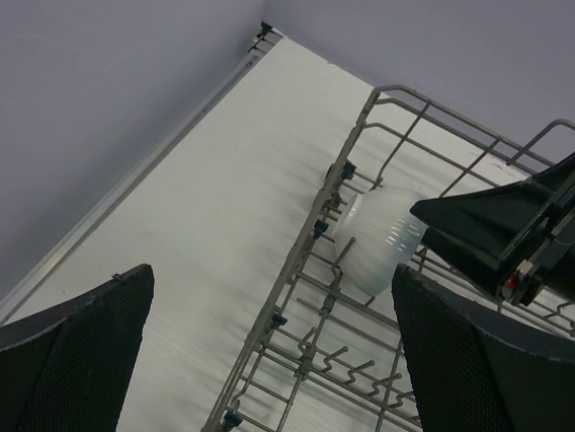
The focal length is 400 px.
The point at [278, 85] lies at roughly 63.3 cm from the camera.
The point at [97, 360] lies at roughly 10.2 cm from the camera.
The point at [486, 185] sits 61.1 cm from the camera.
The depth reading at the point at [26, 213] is 40.8 cm.
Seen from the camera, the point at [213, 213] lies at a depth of 49.0 cm.
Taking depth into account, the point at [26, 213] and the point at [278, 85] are 39.8 cm apart.
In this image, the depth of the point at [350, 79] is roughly 67.9 cm.
